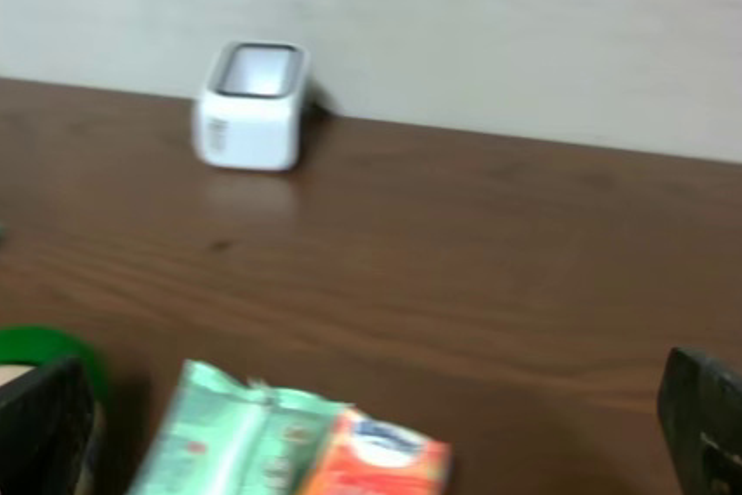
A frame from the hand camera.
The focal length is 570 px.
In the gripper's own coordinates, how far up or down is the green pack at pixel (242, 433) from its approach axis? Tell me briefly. Shift 5.0 in down.
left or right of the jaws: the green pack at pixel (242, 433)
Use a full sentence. The lateral correction needed for the green pack at pixel (242, 433) is to the left.
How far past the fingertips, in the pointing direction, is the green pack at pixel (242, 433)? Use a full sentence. The forward offset of the green pack at pixel (242, 433) from the gripper's fingertips along the approach axis is 4.3 in.
